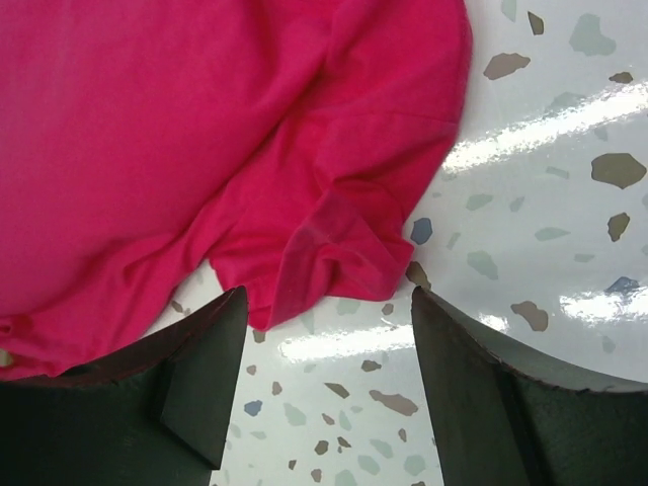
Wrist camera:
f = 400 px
camera distance: the surface at column 542, row 179 less than the surface at column 284, row 194? Return a boolean.
True
Estimate the depth separation of the surface at column 298, row 192 relative to the surface at column 457, row 462. Measure in millimetres.
154 millimeters more distance.
Compute the depth of the surface at column 312, row 397 in camera coordinates. Measure in millimetres.
Around 275 millimeters.
